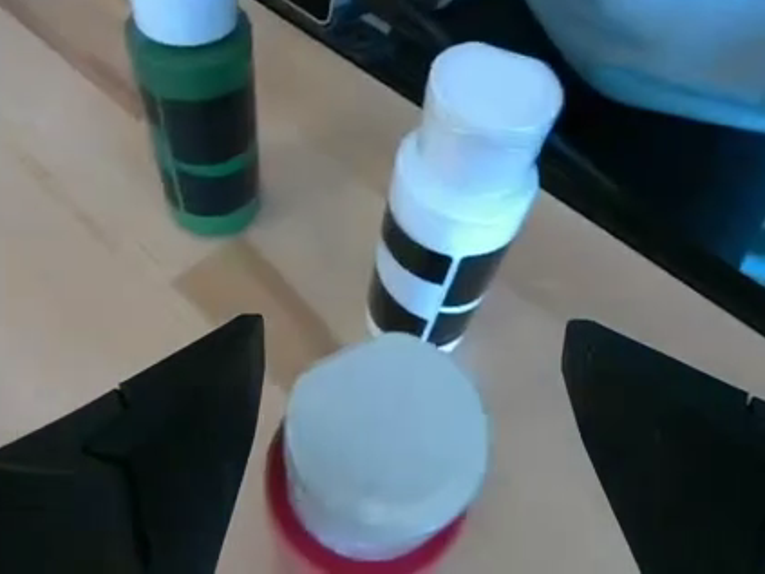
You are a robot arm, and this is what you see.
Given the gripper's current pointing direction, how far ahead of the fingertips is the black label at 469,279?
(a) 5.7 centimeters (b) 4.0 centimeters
b
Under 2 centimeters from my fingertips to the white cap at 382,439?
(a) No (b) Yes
a
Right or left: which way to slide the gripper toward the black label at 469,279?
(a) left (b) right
b
